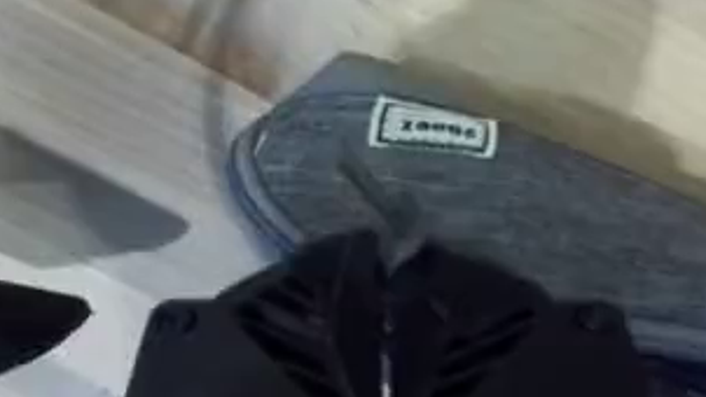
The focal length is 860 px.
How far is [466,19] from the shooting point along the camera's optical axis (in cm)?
28.2

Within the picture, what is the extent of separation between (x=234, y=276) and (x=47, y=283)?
74mm

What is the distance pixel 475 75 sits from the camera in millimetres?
287

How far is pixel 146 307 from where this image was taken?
0.329m

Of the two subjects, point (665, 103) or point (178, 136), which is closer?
point (665, 103)

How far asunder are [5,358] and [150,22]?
0.125 m

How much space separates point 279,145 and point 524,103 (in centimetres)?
9.2

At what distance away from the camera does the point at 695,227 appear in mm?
232

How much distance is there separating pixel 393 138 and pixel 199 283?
0.119 meters

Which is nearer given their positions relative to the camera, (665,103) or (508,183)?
(508,183)

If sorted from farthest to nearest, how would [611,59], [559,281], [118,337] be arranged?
[118,337] > [611,59] > [559,281]

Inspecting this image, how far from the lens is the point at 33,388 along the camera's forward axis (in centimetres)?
34.7

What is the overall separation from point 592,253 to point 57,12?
0.199 metres

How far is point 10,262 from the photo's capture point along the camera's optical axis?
332 millimetres

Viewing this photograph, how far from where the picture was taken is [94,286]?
33.0 centimetres

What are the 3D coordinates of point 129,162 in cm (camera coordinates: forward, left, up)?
(31.3, 8.1, 1.3)

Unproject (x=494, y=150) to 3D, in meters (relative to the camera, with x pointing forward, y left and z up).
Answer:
(0.237, -0.039, 0.013)

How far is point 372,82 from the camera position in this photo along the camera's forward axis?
0.264m

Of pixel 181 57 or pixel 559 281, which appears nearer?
pixel 559 281

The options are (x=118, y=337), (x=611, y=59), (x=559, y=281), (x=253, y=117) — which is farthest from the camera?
(x=118, y=337)

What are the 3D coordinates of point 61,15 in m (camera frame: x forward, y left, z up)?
(0.301, 0.101, 0.064)

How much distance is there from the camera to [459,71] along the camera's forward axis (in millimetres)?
287
